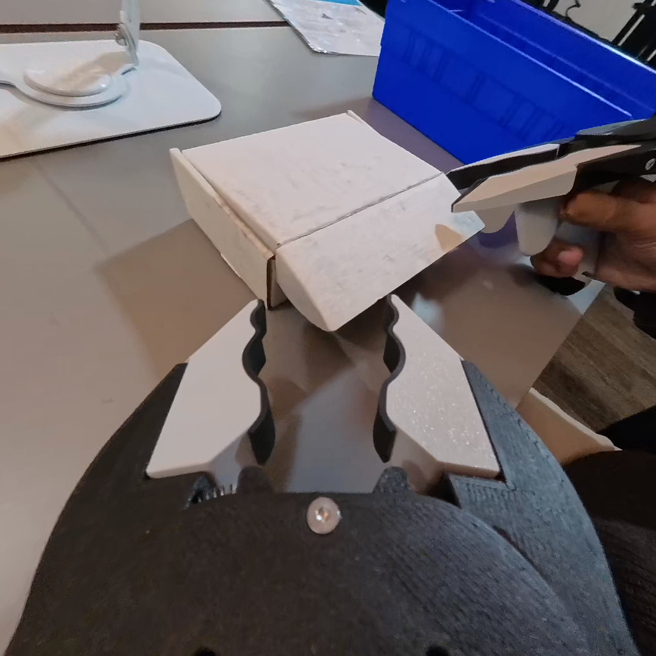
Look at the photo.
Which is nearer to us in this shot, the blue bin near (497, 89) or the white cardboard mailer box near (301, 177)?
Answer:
The white cardboard mailer box.
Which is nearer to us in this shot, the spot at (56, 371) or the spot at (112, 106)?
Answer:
The spot at (56, 371).
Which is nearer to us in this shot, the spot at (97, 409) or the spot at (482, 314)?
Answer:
The spot at (97, 409).
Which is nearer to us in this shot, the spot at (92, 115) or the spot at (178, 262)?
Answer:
The spot at (178, 262).
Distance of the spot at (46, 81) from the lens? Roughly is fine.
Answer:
0.24 m.
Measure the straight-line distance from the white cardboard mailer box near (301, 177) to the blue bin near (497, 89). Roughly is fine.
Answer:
0.26 m.
